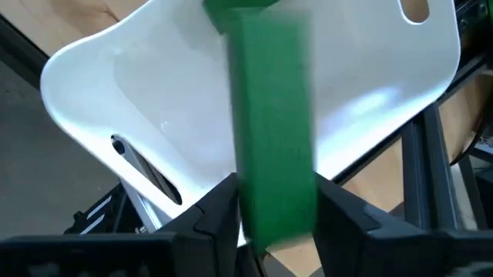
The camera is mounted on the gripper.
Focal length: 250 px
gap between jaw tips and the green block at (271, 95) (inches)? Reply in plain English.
Straight-line range from the fingertips to the green block at (271, 95): 1.8 in.
